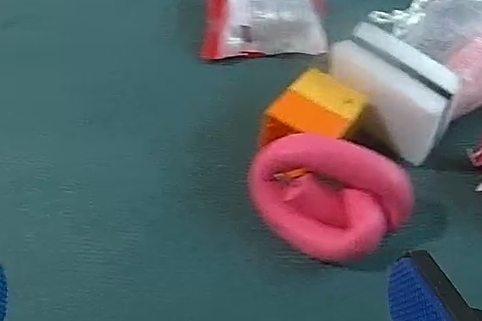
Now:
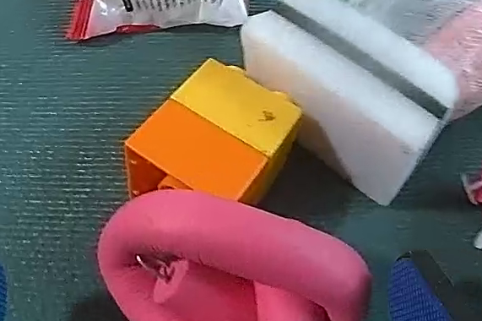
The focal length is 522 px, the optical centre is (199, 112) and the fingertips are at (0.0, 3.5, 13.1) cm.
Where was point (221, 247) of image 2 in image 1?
[331, 159]
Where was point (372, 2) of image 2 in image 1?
[408, 35]
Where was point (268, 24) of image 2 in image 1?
[346, 47]
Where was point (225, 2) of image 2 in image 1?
[312, 38]
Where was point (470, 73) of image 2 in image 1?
[470, 81]
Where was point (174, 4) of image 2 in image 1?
[278, 38]
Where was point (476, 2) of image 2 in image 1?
[474, 36]
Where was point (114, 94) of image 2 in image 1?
[244, 93]
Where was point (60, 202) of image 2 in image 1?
[213, 157]
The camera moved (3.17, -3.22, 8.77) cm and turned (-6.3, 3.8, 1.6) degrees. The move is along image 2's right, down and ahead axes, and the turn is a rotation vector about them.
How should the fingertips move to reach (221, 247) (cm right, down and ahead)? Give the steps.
Match in image 1: (331, 159)
Lens distortion: small
With the camera's turn undone = (331, 159) rotated by (6.3, -3.8, -1.6) degrees = (295, 98)
Disparity in y = 98 - 247 = -149 px
Pixels from centre = 98 - 112 = -14 px
Depth = (focal length × move down - pixels from centre × move ahead) / disparity = (522 × (-3.22) - (-14) × 8.77) / (-149) = (-1680.84 - (-122.78)) / (-149) = -1558.06 / (-149) = 10.5 cm
Right of the camera = (x - centre x) × depth / focal length = (221 - 199) × 10.5 / 522 = 0.4 cm
Down from the camera = (y - centre y) × depth / focal length = (247 - 112) × 10.5 / 522 = 2.7 cm
Offset = (right, down, depth) - fingertips = (0.4, 2.7, 10.5) - (0.0, 3.5, 13.1) = (0.4, -0.8, -2.6) cm
Is that point where the fingertips would close? maybe
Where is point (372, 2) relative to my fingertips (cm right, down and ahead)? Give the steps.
Match in image 1: (408, 35)
Lens distortion: large, but it has little effect on this depth
With the camera's turn undone = (408, 35) rotated by (6.3, -3.8, -1.6) degrees = (370, -28)
Disparity in y = -28 - 2 = -30 px
Pixels from centre = -28 - 112 = -140 px
Depth = (focal length × move down - pixels from centre × move ahead) / disparity = (522 × (-3.22) - (-140) × 8.77) / (-30) = (-1680.84 - (-1227.8)) / (-30) = -453.04 / (-30) = 15.1 cm
Right of the camera ≈ 5.3 cm
Down from the camera ≈ -3.4 cm
Offset = (right, down, depth) - fingertips = (5.3, -3.4, 15.1) - (0.0, 3.5, 13.1) = (5.3, -6.9, 2.0) cm
Is that point where the fingertips would close? no
